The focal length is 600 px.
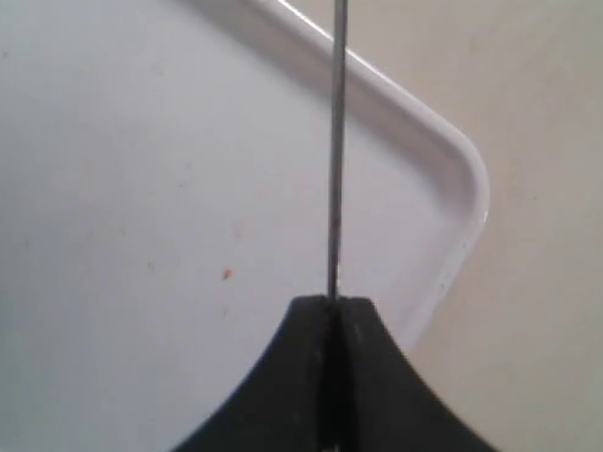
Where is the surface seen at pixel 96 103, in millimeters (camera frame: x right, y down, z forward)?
(-67, -40, 199)

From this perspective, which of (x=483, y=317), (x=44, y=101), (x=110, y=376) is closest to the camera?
(x=44, y=101)

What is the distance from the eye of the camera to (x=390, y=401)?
8.1 centimetres

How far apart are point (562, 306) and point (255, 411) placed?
0.217 m

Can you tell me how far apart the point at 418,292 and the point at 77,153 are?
0.442ft

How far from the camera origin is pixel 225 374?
0.226 metres

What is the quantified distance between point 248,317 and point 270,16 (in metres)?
0.108

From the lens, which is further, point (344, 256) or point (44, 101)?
point (344, 256)

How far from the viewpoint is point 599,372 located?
0.270 meters

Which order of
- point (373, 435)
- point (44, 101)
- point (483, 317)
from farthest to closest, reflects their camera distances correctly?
point (483, 317), point (44, 101), point (373, 435)

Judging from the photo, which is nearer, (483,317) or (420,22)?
(420,22)

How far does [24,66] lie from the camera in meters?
0.192

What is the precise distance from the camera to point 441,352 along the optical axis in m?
0.248

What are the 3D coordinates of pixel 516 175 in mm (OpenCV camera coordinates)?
(89, -21, 243)

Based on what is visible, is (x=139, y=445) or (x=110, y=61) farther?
(x=139, y=445)

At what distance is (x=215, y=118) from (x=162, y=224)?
41 mm

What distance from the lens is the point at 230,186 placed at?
0.214m

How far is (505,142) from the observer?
23.9 centimetres

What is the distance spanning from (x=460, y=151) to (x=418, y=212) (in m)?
0.029

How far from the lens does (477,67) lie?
0.757 feet

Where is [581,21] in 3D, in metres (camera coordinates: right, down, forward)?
(0.115, -0.084, 0.238)

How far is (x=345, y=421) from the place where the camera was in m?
0.094

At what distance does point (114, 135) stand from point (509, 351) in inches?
7.12
